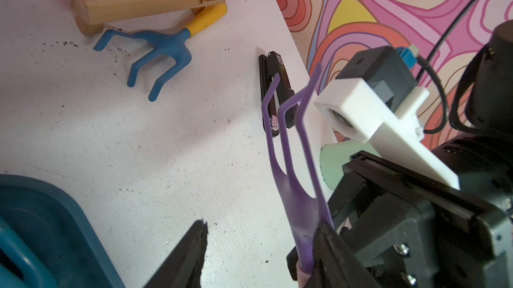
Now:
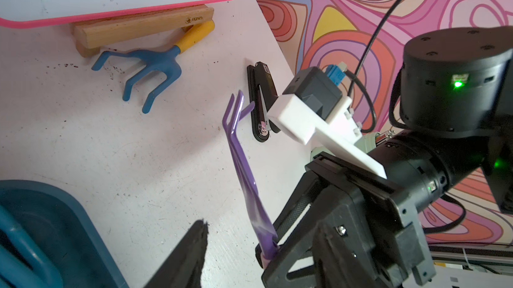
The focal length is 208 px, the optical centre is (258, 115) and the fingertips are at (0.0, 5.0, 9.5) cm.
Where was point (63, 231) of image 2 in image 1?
[58, 228]
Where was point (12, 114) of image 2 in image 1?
[2, 96]
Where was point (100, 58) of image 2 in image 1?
[103, 37]
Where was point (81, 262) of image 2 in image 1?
[79, 264]
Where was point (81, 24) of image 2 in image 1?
out of view
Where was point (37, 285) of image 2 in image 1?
out of view
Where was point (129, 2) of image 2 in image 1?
out of view
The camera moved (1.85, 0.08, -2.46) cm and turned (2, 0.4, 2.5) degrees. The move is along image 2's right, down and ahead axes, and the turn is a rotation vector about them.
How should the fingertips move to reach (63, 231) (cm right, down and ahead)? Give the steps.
Match in image 1: (58, 228)
Lens distortion: small, but non-square pixels can throw off triangulation
Estimated depth ~ 18.5 cm
Right of the camera ~ -17.5 cm
Down from the camera ~ 9.7 cm
Offset = (right, down, depth) - fingertips = (-17.5, 9.7, 18.5) - (0.0, 5.0, 9.5) = (-17.5, 4.7, 9.0) cm
Between the fingers? no
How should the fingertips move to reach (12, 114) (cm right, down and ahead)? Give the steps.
Match in image 1: (2, 96)
Lens distortion: small
Corrected for the turn = (2, 96) rotated by (-2, -0.4, -2.5) degrees = (-2, 114)
Shift in x = -2 - 12 = -14 px
Pixels from centre = -2 - 258 = -260 px
Depth = (focal length * move right - pixels from centre * move ahead) / shift = (208 * 1.85 - (-260) * (-2.46)) / (-14) = (384.8 - 639.6) / (-14) = -254.8 / (-14) = 18.2 cm
Right of the camera ~ -21.7 cm
Down from the camera ~ 0.0 cm
Offset = (right, down, depth) - fingertips = (-21.7, 0.0, 18.2) - (0.0, 5.0, 9.5) = (-21.7, -5.0, 8.7) cm
Between the fingers? no
